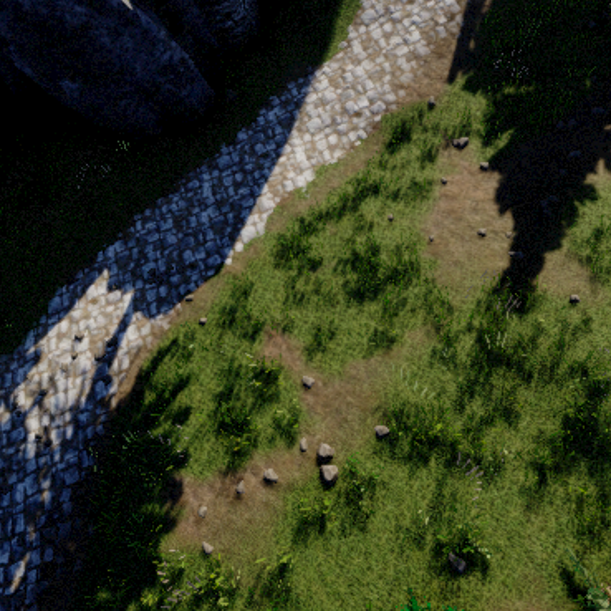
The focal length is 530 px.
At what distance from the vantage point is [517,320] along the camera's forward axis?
11632 mm

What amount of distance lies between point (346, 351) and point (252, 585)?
4.72 meters

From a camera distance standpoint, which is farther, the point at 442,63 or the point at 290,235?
the point at 442,63

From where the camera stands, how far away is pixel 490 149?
13.7 m

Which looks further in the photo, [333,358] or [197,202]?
[197,202]

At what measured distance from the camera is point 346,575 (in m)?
10.1

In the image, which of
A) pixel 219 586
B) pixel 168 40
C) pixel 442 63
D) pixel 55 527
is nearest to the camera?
pixel 219 586

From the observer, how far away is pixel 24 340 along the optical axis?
42.8ft

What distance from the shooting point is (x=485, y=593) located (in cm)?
979

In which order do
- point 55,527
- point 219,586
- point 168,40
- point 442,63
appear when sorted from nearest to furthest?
point 219,586 → point 55,527 → point 168,40 → point 442,63

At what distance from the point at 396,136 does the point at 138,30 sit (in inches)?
288

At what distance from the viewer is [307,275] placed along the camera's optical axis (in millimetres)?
12784

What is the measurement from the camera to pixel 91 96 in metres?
13.9

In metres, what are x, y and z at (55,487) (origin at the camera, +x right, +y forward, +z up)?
(-5.44, 11.30, -3.90)

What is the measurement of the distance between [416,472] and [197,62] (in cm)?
1350

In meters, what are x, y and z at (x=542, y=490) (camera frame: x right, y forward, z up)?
(3.89, 10.32, -3.05)

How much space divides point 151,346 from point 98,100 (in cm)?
742

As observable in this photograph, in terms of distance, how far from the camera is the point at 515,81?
14.5 m

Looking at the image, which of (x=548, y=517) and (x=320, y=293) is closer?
(x=548, y=517)

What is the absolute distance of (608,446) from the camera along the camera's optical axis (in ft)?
34.1

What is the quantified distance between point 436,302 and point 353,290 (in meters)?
1.75

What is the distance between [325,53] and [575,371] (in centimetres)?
1091

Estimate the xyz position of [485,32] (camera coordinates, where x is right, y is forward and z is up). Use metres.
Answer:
(4.90, 14.80, 7.61)
